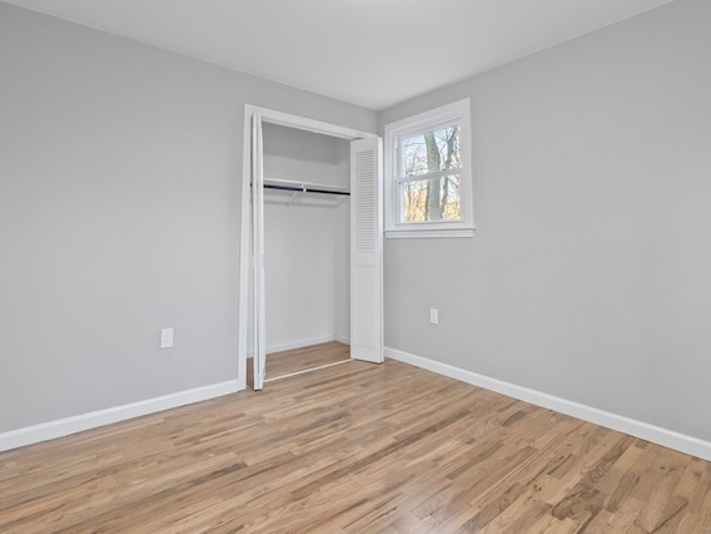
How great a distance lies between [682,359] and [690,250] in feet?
1.95

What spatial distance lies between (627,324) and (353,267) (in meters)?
2.30

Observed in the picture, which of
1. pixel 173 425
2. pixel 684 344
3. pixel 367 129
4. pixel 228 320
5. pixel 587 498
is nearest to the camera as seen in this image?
pixel 587 498

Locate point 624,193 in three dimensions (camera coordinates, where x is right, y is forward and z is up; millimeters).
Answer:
(1597, 2239, 435)

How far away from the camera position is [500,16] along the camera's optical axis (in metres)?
2.23

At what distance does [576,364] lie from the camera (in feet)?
8.13

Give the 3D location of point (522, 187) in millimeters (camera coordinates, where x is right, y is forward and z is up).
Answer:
(1206, 2733, 572)

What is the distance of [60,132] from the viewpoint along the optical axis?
2.31 meters

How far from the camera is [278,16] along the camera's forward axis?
2265 millimetres

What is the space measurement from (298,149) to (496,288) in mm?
2488

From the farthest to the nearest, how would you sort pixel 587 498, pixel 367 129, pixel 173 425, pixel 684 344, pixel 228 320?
pixel 367 129, pixel 228 320, pixel 173 425, pixel 684 344, pixel 587 498

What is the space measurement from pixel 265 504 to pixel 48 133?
7.74 ft

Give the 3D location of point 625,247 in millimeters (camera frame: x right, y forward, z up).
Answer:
(1605, 2239, 115)

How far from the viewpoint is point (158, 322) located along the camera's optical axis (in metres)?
2.65

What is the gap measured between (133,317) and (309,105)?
2.18 m

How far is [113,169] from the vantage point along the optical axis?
2.48 meters

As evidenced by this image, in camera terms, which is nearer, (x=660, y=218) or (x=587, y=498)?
(x=587, y=498)

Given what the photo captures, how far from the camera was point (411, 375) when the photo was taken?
3.30 metres

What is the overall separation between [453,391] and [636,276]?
146 cm

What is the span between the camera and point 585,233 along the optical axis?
7.92 ft

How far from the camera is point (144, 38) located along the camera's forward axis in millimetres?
2528

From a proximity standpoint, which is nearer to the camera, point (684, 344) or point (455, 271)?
point (684, 344)
